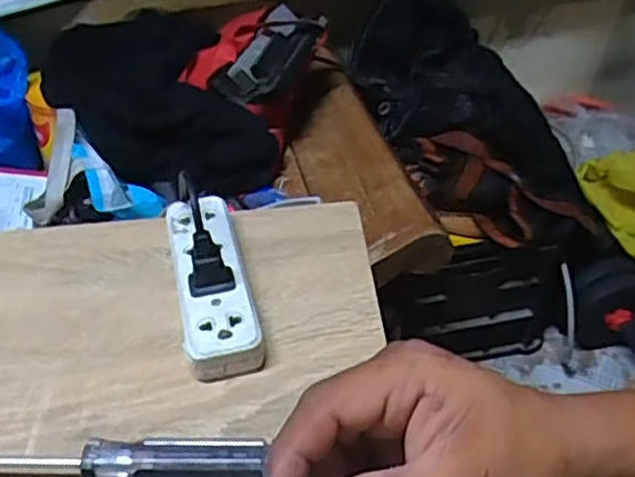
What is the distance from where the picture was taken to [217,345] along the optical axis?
14.91 inches

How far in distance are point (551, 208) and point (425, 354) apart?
903 mm

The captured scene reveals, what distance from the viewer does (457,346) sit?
4.219 feet

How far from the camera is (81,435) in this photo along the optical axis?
0.365 m

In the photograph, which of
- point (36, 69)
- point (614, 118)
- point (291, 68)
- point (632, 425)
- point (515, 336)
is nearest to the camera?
point (632, 425)

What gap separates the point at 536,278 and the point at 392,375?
0.973m

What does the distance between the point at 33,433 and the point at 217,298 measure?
0.124 meters

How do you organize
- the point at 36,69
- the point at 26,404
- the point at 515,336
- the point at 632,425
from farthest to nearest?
the point at 515,336 → the point at 36,69 → the point at 26,404 → the point at 632,425

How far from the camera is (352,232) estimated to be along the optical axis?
482mm

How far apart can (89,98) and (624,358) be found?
1.041m

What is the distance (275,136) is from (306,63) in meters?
0.111

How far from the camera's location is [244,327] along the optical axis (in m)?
0.389

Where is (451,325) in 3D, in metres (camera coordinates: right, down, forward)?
(0.238, 0.154, 1.237)

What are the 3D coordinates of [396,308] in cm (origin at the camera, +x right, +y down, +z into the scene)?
(13.6, 12.1, 119.5)

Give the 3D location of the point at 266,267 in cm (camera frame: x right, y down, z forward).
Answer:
(-3.4, 1.9, 46.0)

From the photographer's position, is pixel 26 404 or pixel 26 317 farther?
pixel 26 317

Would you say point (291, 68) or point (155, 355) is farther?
point (291, 68)

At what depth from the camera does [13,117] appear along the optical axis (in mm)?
1019

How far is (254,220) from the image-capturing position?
489 mm

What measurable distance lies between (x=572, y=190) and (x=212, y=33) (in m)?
0.649

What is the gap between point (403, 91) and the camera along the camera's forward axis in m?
1.137

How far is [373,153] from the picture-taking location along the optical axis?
3.158 ft

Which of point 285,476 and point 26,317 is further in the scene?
point 26,317
